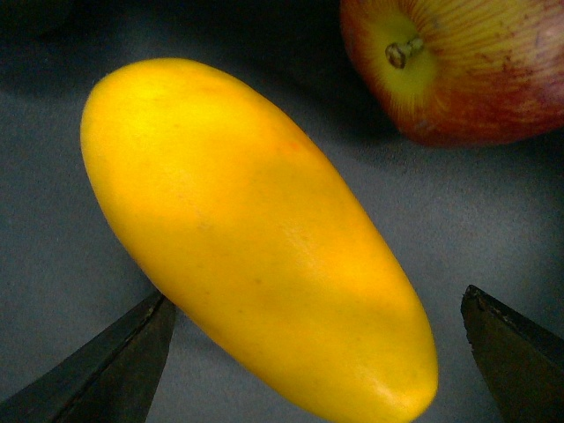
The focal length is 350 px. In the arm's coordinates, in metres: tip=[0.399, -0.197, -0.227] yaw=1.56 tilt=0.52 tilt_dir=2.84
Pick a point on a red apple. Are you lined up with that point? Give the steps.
Red apple: at (458, 70)
Spot straight below the gripper: (310, 294)
Error right in the image ≈ 0.025 m
Error up in the image ≈ 0.055 m
Image right, in the arm's axes = (cos(yaw), sin(yaw)) = (cos(1.56), sin(1.56)) = (0.011, 1.000)
Image up, in the arm's axes = (-sin(yaw), cos(yaw)) = (-1.000, 0.011)
Move = error right × image right + error up × image up = 0.025 × (0.011, 1.000) + 0.055 × (-1.000, 0.011) = (-0.055, 0.026) m
Goal = tip + move = (0.399, -0.197) + (-0.055, 0.026) = (0.344, -0.171) m
Distance to move = √((-0.055)² + 0.026²) = 0.061 m
Lined up (within 0.02 m)? 0.061 ≥ 0.02, so no
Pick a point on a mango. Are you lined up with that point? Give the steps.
Mango: at (256, 239)
Spot straight below the gripper: (310, 294)
Error right in the image ≈ -0.018 m
Error up in the image ≈ 0.018 m
Image right, in the arm's axes = (cos(yaw), sin(yaw)) = (cos(1.56), sin(1.56)) = (0.011, 1.000)
Image up, in the arm's axes = (-sin(yaw), cos(yaw)) = (-1.000, 0.011)
Move = error right × image right + error up × image up = -0.018 × (0.011, 1.000) + 0.018 × (-1.000, 0.011) = (-0.018, -0.018) m
Goal = tip + move = (0.399, -0.197) + (-0.018, -0.018) = (0.381, -0.215) m
Distance to move = √((-0.018)² + (-0.018)²) = 0.025 m
Lined up (within 0.02 m)? 0.025 ≥ 0.02, so no
